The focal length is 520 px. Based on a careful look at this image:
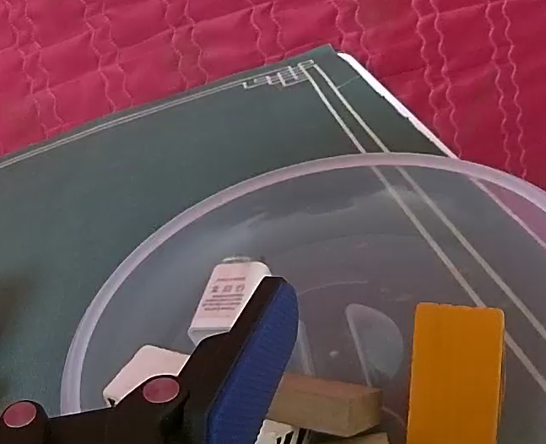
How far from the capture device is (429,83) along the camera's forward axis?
62.9 cm

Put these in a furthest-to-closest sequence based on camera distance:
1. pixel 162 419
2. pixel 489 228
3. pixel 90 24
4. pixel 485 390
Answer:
pixel 90 24 → pixel 489 228 → pixel 485 390 → pixel 162 419

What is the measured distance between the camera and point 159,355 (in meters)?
0.18

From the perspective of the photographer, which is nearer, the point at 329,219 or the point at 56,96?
the point at 329,219

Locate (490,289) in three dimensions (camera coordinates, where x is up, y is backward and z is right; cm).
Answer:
(-3.2, -21.9, 9.6)

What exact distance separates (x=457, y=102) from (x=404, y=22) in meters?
0.13

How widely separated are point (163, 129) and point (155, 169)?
92 millimetres

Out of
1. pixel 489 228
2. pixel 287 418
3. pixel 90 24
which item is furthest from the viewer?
pixel 90 24

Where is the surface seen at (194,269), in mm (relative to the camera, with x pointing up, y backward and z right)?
(-25, -274, -42)

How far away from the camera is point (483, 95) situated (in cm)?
64.2

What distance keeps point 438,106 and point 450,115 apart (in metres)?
0.02

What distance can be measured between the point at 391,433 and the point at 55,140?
0.55 meters

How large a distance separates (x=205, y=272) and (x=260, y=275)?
0.139 ft

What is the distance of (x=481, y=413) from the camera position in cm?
15.0

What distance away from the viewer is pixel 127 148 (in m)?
0.51

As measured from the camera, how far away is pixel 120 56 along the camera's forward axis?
1.943 feet

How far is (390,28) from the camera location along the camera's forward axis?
1.958ft

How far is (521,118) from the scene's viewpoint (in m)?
0.66

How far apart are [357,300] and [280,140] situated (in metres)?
0.21

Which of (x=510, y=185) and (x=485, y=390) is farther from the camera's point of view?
(x=510, y=185)

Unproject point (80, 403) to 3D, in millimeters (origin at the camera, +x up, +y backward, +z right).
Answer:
(-73, -194, -82)

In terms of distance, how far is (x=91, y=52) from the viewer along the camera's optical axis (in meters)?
0.59

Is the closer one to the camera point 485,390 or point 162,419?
point 162,419
